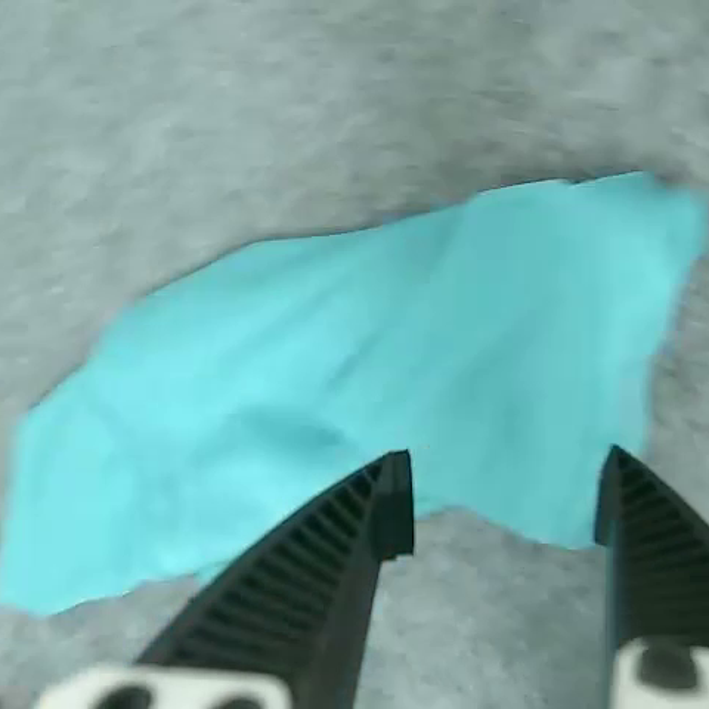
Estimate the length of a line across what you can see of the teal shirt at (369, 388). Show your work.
True size ≈ 28.6 cm
Edge pixels: (18, 432), (655, 353)
Size in pixels = √((655 - 18)² + (432 - 353)²) = 642 px
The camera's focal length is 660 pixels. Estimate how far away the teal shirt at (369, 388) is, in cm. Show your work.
Distance = focal length × true size / size in pixels = 660 × 28.6 / 642 = 29.4 cm
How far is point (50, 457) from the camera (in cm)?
30.3
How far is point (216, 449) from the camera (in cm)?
28.3
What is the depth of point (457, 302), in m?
0.27
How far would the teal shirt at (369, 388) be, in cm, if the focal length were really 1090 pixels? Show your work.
Distance = focal length × true size / size in pixels = 1090 × 28.6 / 642 = 48.6 cm
